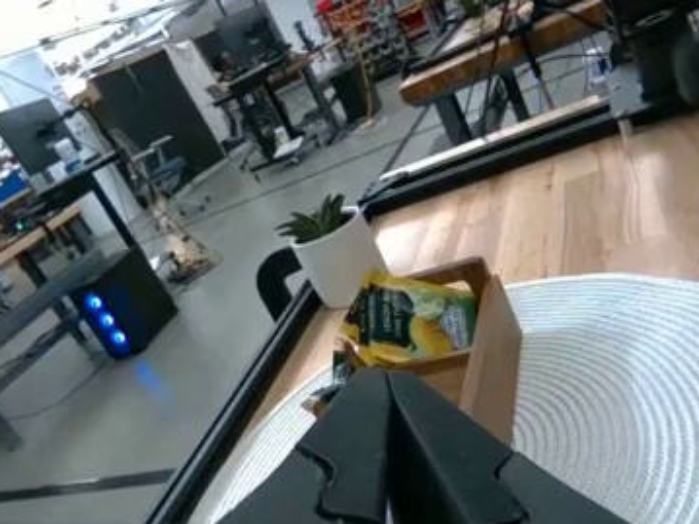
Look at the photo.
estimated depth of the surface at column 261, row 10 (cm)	541
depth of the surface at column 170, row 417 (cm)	269
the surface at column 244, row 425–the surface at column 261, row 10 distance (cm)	544
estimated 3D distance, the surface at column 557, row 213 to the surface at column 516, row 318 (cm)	18
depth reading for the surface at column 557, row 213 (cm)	57
